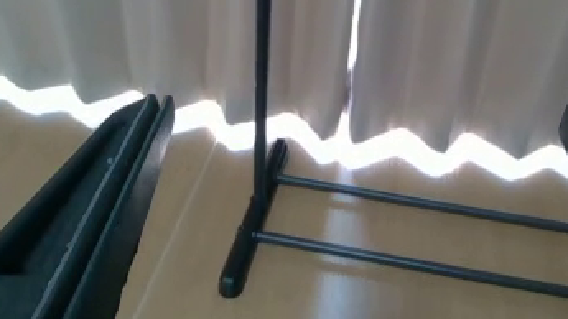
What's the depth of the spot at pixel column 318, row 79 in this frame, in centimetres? Its depth is about 122.0 centimetres.
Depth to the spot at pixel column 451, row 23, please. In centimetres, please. Around 107.1 centimetres.
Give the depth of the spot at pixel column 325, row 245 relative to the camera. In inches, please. Approximately 41.7 inches.
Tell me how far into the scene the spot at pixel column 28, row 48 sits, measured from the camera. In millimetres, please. Roughly 1322 millimetres from the viewpoint.
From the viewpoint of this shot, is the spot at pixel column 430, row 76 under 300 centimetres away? Yes.
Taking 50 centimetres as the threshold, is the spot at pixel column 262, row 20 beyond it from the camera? Yes.
